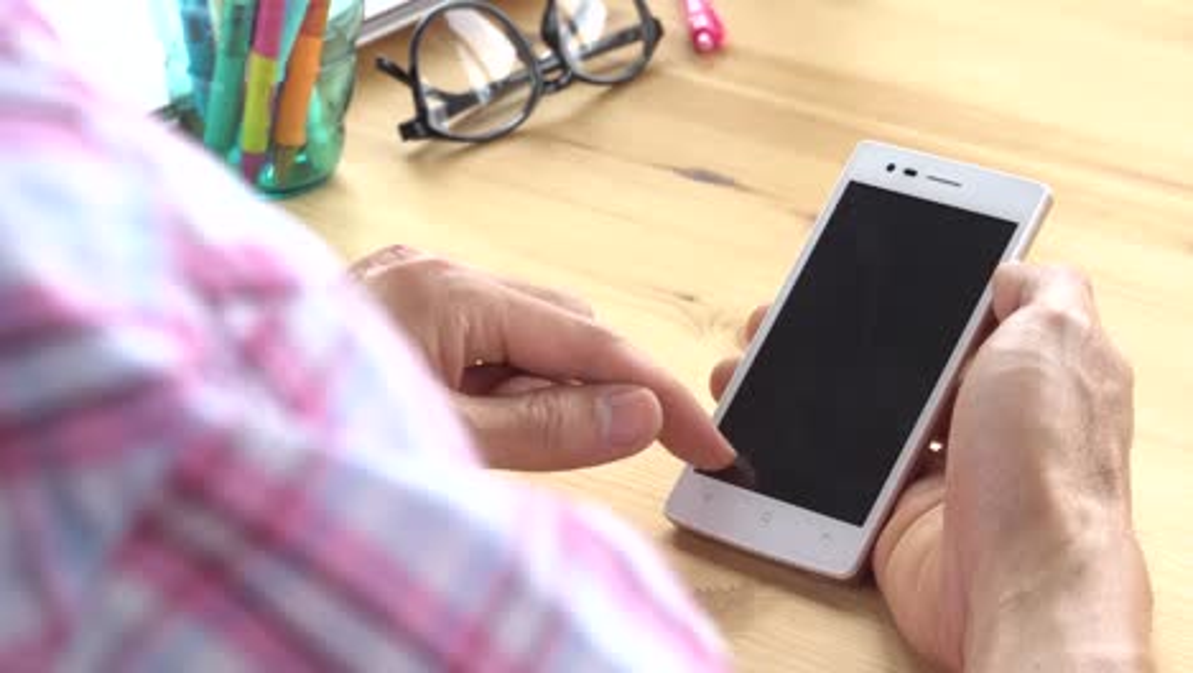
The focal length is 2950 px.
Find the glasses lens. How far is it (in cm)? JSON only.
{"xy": [472, 75], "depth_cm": 108.2}
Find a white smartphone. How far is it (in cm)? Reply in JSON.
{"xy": [860, 358], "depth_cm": 89.2}
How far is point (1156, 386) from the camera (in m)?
0.932
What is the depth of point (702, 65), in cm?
110.0
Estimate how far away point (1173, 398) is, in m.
0.927
